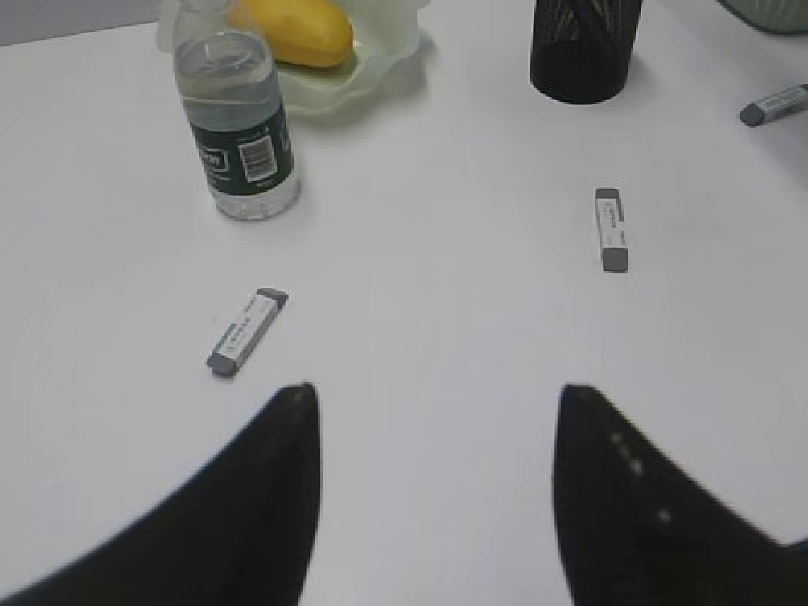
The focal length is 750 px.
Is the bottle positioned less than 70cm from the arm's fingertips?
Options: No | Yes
Yes

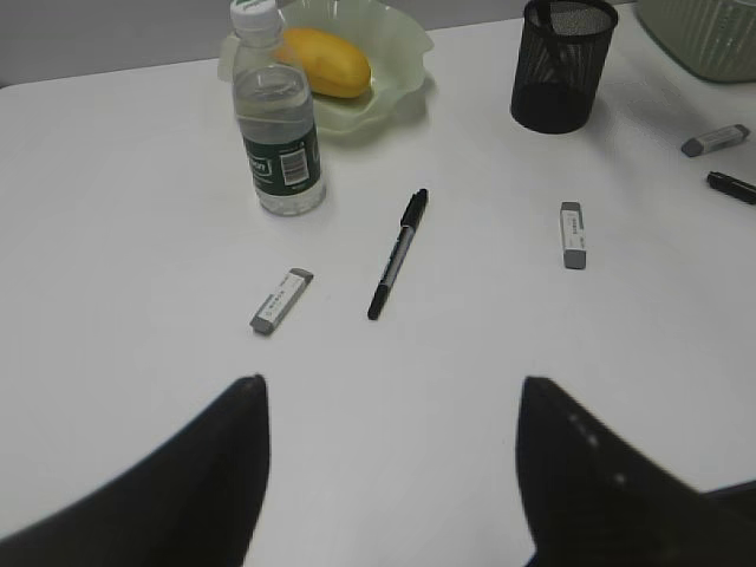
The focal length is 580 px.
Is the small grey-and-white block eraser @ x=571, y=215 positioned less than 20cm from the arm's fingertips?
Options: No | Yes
No

